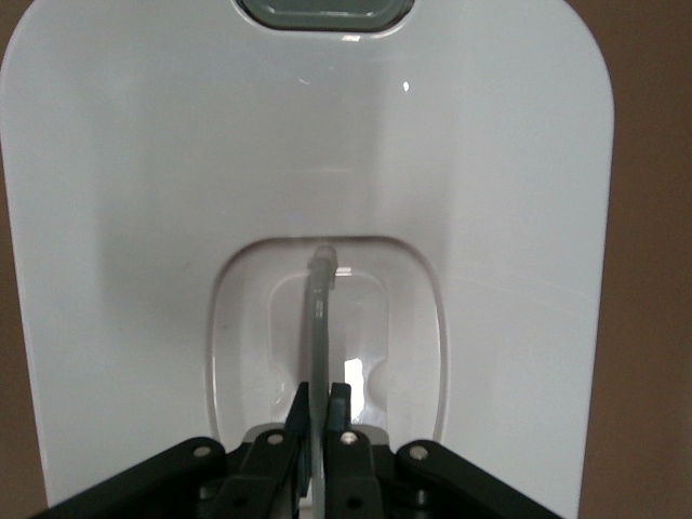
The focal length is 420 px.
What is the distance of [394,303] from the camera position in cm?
16.9

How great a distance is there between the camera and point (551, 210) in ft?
0.534

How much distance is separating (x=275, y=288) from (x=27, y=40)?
0.124 m

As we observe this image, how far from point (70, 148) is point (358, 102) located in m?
0.107

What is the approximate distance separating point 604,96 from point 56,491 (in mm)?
265

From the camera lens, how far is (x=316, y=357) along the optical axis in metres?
0.146

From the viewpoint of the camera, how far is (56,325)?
16.4 centimetres

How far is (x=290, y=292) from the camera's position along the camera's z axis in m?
0.164

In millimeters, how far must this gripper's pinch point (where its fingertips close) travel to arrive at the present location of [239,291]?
61

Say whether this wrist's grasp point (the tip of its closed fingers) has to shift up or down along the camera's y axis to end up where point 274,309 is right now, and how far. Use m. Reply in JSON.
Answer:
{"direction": "up", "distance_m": 0.044}

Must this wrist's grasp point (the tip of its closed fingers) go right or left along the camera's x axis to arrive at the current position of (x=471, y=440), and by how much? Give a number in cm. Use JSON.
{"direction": "right", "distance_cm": 6.2}

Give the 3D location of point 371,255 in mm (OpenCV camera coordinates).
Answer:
(9, -3, 165)

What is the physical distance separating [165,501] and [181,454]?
13mm

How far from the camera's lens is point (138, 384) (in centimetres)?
16.5

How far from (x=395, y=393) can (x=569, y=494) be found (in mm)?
90

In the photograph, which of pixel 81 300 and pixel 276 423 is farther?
pixel 81 300

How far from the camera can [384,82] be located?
149 mm

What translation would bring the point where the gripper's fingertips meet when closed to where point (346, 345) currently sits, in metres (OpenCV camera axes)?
(0.009, -0.030, 0.004)

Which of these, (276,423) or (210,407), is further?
(210,407)

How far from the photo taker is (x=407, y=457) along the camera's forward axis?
4.29 inches

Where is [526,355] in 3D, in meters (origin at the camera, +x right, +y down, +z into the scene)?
(0.072, 0.037, 0.171)

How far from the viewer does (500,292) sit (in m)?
0.168

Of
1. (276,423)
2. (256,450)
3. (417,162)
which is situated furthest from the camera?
(417,162)

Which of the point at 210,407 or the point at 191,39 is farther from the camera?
the point at 210,407

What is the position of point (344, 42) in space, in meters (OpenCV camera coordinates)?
(-0.002, -0.077, 0.144)

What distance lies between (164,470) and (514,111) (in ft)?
0.527

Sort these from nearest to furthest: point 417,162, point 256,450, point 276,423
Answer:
point 256,450, point 276,423, point 417,162
